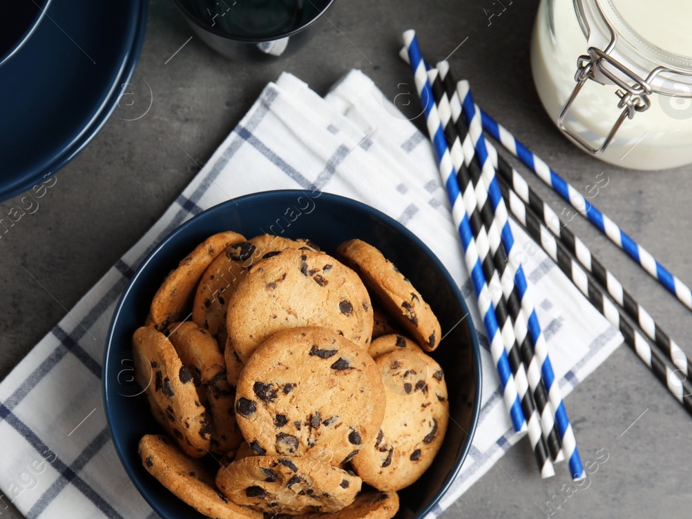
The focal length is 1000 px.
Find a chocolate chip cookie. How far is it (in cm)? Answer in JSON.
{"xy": [309, 395], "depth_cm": 37.6}
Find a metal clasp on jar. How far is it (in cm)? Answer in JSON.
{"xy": [602, 76], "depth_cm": 40.6}
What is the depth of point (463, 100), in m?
0.488
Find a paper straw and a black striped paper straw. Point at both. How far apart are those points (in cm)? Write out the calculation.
Paper straw: pixel (465, 237), depth ~ 47.8 cm
Black striped paper straw: pixel (502, 306), depth ~ 47.7 cm
Difference across the image ~ 3.7 cm
Depth difference = 47.8 - 47.7 = 0.1 cm
Straight-line distance = sqrt(difference across the image**2 + depth difference**2) = sqrt(3.7**2 + 0.1**2) = 3.7 cm
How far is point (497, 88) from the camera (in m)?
0.498
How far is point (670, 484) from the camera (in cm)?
48.6
